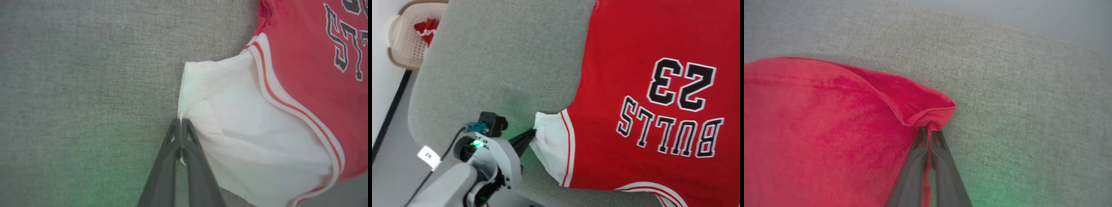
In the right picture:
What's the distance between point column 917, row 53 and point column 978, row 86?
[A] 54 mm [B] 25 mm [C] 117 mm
A
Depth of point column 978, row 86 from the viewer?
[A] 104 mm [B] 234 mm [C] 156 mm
A
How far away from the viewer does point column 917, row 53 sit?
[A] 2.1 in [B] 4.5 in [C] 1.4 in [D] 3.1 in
B
